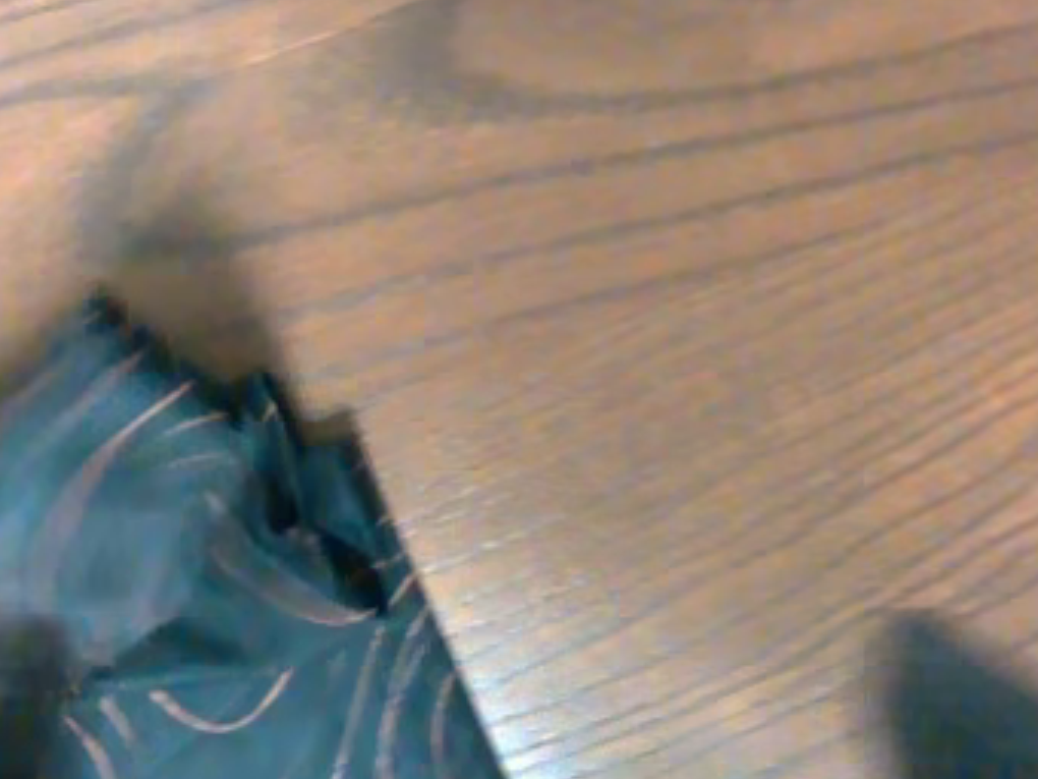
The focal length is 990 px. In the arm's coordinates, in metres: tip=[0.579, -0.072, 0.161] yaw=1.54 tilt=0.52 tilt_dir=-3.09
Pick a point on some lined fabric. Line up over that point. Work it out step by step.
Lined fabric: at (129, 536)
Going straight down, the gripper lands at: (494, 520)
Offset right in the picture ≈ -0.093 m
Offset up in the picture ≈ -0.004 m
Picture right, in the arm's axes = (cos(yaw), sin(yaw)) = (cos(1.54), sin(1.54)) = (0.031, 1.000)
Picture up, in the arm's axes = (-sin(yaw), cos(yaw)) = (-1.000, 0.031)
Move = offset right × picture right + offset up × picture up = -0.093 × (0.031, 1.000) + (-0.004) × (-1.000, 0.031) = (0.001, -0.093) m
Target = tip + move = (0.579, -0.072) + (0.001, -0.093) = (0.580, -0.165) m
Distance to move = √(0.001² + (-0.093)²) = 0.093 m
Lined up already (within 0.02 m)? 0.093 ≥ 0.02, so no
